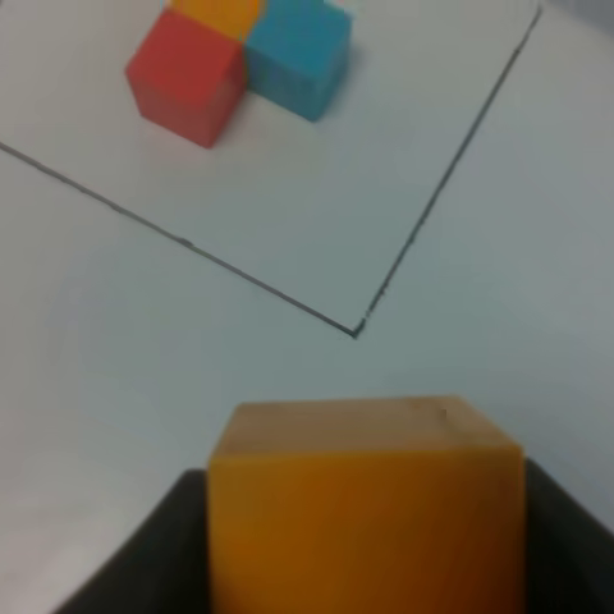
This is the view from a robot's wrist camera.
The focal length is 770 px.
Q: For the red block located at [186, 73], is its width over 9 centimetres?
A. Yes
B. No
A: B
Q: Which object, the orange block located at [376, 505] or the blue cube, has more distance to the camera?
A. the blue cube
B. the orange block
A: A
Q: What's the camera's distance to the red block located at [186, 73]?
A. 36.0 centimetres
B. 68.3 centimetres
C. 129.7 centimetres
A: A
